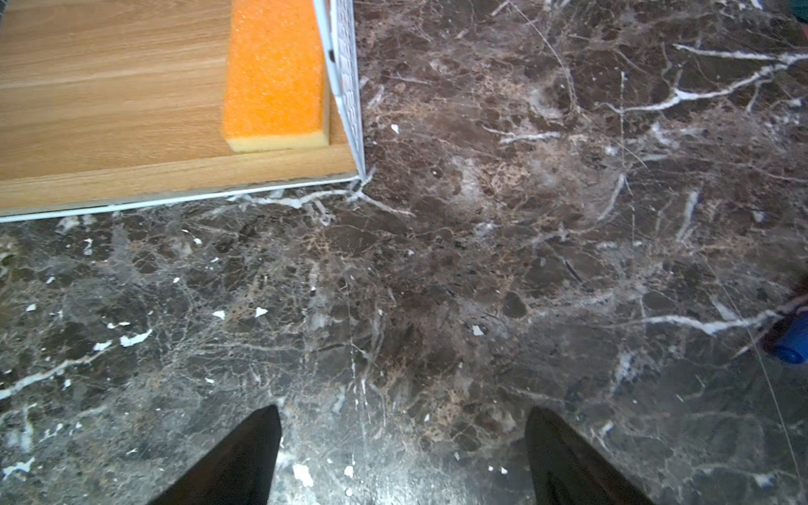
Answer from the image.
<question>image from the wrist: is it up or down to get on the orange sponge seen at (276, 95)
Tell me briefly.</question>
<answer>Up in the wrist-cam view.</answer>
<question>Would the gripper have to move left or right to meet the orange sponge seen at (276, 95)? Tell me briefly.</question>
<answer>My answer: left.</answer>
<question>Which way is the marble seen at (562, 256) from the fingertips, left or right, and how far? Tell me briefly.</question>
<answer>11.9cm right, approximately.</answer>
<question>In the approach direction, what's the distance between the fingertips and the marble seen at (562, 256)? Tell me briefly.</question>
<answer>It's 12.0cm.</answer>
